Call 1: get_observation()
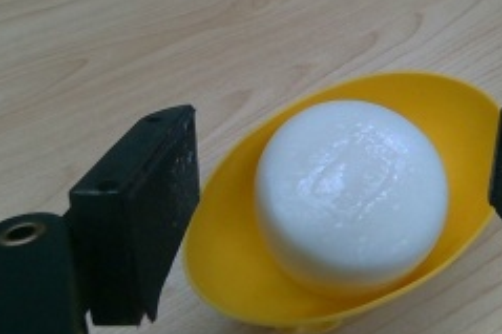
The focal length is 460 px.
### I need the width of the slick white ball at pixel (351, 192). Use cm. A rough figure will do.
approx. 6 centimeters

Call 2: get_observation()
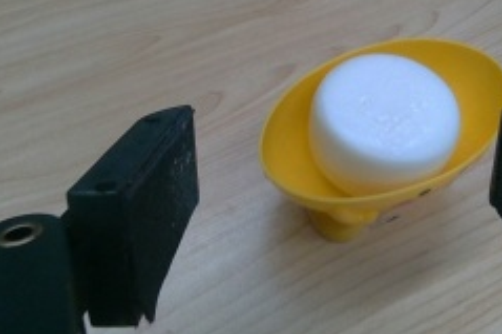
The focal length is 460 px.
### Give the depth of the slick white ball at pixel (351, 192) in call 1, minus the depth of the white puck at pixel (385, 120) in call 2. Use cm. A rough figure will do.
-4 centimeters

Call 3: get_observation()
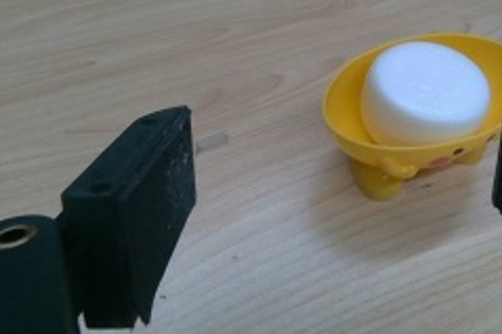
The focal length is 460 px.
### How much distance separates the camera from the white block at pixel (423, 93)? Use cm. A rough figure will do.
approx. 23 centimeters

